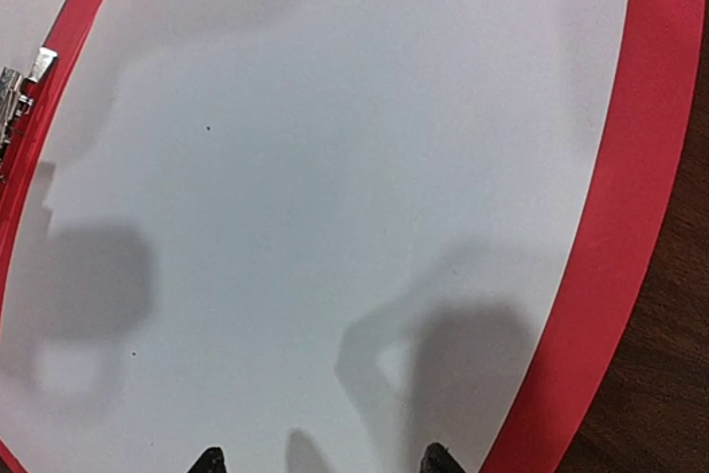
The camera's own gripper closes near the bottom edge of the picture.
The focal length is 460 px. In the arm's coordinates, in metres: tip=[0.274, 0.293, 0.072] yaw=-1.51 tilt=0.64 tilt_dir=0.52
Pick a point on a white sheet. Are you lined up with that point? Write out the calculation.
White sheet: at (305, 206)
Spot straight below the gripper: (366, 418)
Offset right in the picture ≈ -0.018 m
Offset up in the picture ≈ 0.067 m
Picture right, in the arm's axes = (cos(yaw), sin(yaw)) = (cos(-1.51), sin(-1.51)) = (0.061, -0.998)
Picture up, in the arm's axes = (-sin(yaw), cos(yaw)) = (0.998, 0.061)
Move = offset right × picture right + offset up × picture up = -0.018 × (0.061, -0.998) + 0.067 × (0.998, 0.061) = (0.066, 0.022) m
New position = tip + move = (0.274, 0.293) + (0.066, 0.022) = (0.340, 0.315) m
Distance to move = √(0.066² + 0.022²) = 0.070 m
Lined up (within 0.02 m)? 0.070 ≥ 0.02, so no
